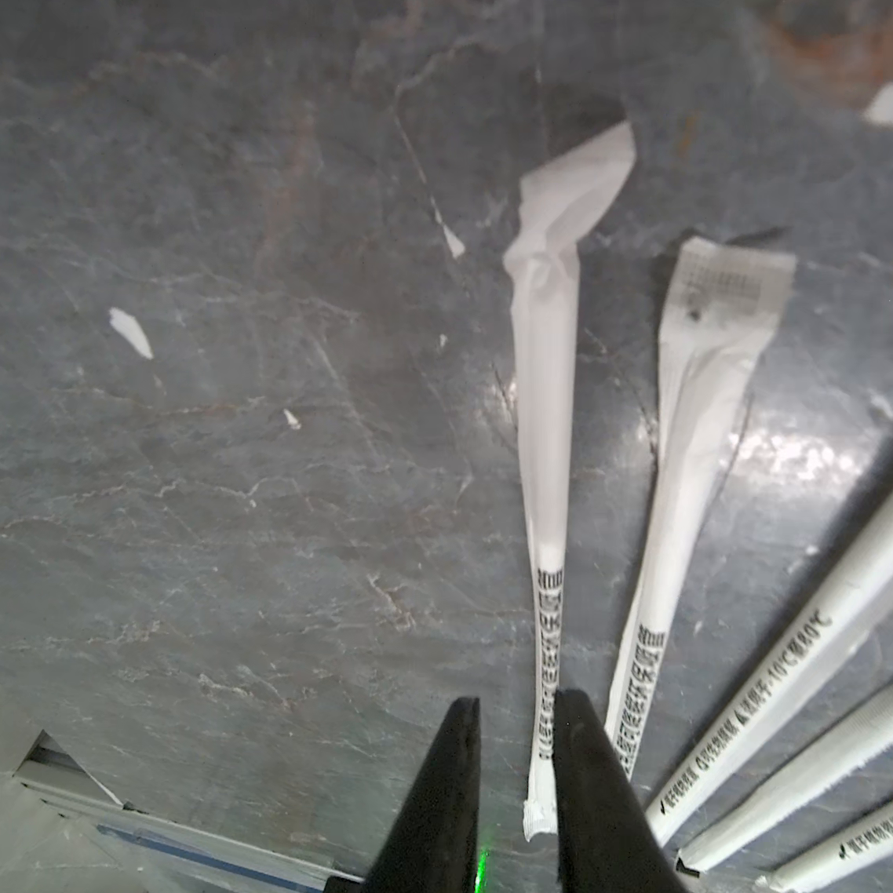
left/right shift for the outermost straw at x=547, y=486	0.6 cm right
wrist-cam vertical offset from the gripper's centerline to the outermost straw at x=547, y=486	3.3 cm up
